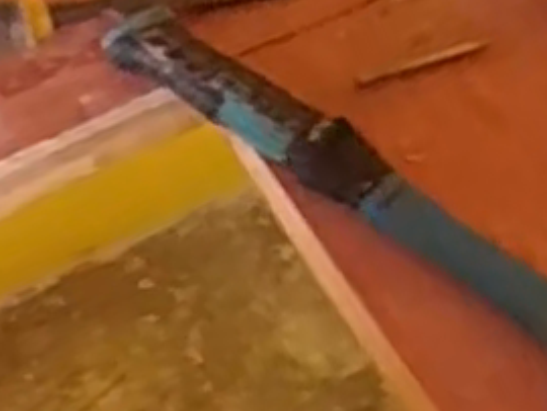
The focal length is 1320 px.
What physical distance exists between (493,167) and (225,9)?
0.535 ft

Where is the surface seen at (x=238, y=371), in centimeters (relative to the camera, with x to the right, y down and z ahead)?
(-3.6, 17.3, 137.8)

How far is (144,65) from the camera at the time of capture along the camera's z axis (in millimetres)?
653

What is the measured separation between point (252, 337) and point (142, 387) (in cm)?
12.4

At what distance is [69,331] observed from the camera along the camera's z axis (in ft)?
4.59

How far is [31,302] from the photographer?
141.8 centimetres

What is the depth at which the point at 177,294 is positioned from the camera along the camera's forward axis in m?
1.42

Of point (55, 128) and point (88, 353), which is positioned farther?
point (88, 353)

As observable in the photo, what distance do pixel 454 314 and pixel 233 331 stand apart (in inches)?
32.20

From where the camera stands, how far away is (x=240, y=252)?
1432mm

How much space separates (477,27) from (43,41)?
0.23 m

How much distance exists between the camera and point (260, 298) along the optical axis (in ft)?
4.64

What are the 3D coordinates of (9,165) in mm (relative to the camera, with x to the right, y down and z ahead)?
(-131, -20, 667)

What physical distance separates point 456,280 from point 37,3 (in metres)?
0.26

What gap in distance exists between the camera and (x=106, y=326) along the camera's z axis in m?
1.40

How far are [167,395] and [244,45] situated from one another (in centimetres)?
74.7

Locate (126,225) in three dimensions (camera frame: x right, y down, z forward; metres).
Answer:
(-0.156, 0.021, 1.420)

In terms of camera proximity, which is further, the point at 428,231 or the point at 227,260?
the point at 227,260

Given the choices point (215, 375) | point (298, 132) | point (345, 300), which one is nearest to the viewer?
point (345, 300)

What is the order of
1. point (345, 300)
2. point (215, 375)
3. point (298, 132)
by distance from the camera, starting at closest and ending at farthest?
point (345, 300), point (298, 132), point (215, 375)

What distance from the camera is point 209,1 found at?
2.289 ft

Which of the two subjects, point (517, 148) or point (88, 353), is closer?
point (517, 148)

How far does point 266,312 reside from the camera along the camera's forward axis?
1406mm
